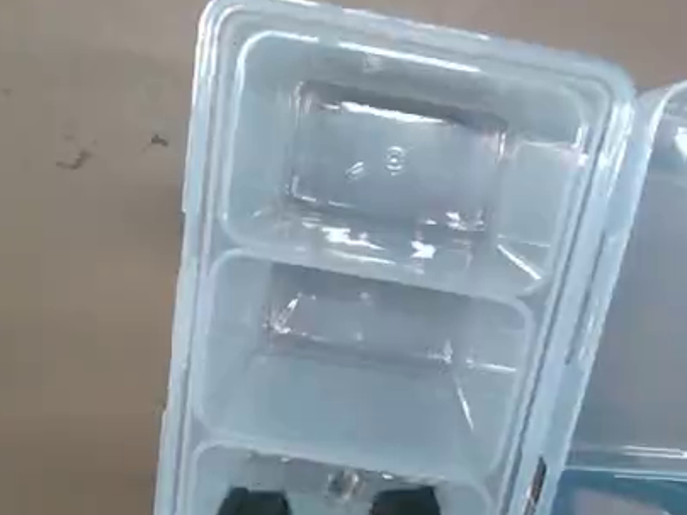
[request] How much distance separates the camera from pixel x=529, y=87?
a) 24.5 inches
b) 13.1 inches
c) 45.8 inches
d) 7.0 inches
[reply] d
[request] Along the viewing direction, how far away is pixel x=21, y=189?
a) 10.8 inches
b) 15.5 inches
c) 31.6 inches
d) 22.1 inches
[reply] a
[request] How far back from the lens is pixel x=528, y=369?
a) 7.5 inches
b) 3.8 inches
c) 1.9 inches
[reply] a
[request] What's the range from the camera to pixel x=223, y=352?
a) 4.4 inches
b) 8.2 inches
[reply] b
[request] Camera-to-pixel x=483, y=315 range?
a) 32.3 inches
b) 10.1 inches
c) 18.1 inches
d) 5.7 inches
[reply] b
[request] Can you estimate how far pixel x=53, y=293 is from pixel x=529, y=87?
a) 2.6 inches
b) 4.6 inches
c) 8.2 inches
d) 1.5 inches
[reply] c
